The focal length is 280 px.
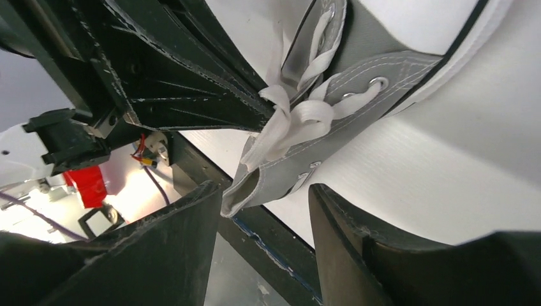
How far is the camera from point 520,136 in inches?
5.75

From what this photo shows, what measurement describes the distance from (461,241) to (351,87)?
0.14m

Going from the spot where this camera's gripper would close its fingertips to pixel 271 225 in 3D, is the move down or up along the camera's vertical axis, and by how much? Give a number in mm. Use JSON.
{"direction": "down", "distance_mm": 73}

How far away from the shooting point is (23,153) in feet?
1.12

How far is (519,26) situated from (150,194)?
647 mm

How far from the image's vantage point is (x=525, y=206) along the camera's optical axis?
0.16m

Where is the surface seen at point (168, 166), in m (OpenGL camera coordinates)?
(-0.173, -0.026, -0.477)

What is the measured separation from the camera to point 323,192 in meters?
0.13

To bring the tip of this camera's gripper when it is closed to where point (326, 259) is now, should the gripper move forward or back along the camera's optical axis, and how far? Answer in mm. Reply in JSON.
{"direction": "back", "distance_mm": 31}

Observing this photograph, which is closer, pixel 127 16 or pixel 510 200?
pixel 127 16

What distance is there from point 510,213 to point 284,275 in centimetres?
27.0

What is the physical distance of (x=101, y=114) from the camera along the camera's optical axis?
0.14m

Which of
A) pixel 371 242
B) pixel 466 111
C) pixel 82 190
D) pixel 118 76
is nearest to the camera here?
pixel 371 242

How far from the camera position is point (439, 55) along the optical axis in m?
0.13

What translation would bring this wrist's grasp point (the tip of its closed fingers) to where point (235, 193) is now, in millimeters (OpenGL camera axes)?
(-24, -15, -74)

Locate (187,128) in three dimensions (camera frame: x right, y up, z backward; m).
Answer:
(-0.047, 0.014, -0.162)

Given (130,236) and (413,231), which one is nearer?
(130,236)

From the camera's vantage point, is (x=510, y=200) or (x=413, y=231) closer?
(x=510, y=200)

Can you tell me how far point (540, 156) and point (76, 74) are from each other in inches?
9.31

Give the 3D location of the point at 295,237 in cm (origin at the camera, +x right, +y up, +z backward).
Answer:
(3.1, -10.0, -32.2)

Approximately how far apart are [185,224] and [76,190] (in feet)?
3.03

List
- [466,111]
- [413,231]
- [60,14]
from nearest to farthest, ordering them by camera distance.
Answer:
1. [60,14]
2. [466,111]
3. [413,231]

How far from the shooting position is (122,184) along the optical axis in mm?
762

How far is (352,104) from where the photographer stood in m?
0.15

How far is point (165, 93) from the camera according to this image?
0.15 metres

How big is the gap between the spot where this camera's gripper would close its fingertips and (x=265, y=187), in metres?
0.06

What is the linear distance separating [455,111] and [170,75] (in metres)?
0.16
